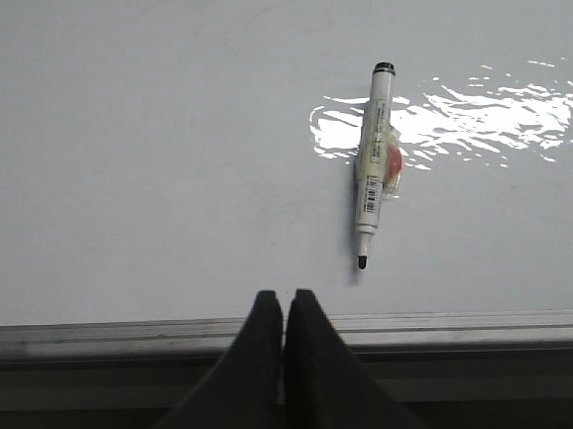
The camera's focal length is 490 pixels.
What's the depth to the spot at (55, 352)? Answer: It's 28.7 cm away.
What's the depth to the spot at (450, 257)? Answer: It's 30.9 cm away.
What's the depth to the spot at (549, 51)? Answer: It's 35.6 cm away.
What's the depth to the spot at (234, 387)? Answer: It's 7.5 cm away.
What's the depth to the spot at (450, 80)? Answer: It's 34.9 cm away.
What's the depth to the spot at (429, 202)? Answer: It's 32.1 cm away.
